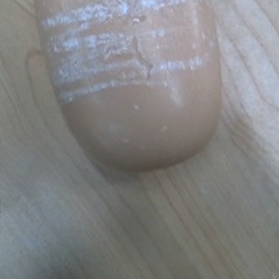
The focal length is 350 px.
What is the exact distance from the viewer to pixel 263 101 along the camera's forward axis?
133mm

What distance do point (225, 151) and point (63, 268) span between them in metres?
0.081

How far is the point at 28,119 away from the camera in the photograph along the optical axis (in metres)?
0.137

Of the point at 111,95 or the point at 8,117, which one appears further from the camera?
the point at 8,117

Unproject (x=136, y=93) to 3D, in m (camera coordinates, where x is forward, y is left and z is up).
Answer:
(0.108, 0.001, 0.014)

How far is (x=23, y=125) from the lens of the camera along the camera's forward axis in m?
0.138

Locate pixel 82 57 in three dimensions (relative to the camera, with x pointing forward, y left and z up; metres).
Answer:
(0.108, 0.018, 0.026)

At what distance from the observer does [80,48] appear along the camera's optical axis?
10.7 centimetres

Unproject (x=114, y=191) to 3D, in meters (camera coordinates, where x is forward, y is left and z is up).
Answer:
(0.140, 0.010, -0.021)

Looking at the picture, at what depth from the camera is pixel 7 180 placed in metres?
0.141

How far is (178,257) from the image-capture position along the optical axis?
0.142m

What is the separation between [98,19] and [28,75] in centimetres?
4.4

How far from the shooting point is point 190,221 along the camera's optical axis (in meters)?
0.140

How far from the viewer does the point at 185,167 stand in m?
0.137

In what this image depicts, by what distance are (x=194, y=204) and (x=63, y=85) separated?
0.226 ft

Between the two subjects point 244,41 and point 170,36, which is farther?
point 244,41

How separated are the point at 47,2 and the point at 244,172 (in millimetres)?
94

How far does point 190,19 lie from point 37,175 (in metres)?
0.083

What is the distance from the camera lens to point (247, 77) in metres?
0.132

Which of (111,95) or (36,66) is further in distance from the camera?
(36,66)
